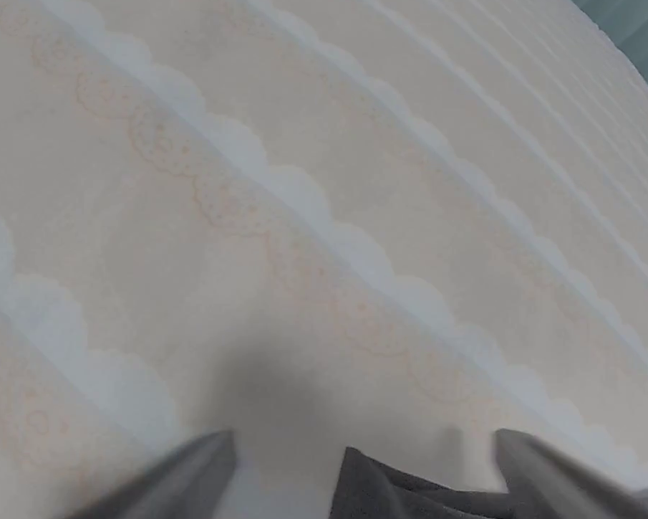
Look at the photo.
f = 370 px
<question>how far away is the spot at (587, 382) from the camera in this shot</question>
<answer>Roughly 14.4 centimetres from the viewpoint.</answer>
<question>Looking at this photo, what's the depth of the spot at (193, 305)?</question>
<answer>It's roughly 9.7 centimetres from the lens.</answer>
<question>Taking 10 centimetres as the threshold, is the spot at (515, 103) beyond it from the camera? Reply YES or NO.</question>
<answer>YES.</answer>
<question>Of the spot at (108, 196) and the spot at (419, 330), which lies nearer to the camera?</question>
<answer>the spot at (108, 196)</answer>
<question>How far does the camera sit from the spot at (33, 310)?</question>
<answer>Its depth is about 8.0 centimetres.</answer>
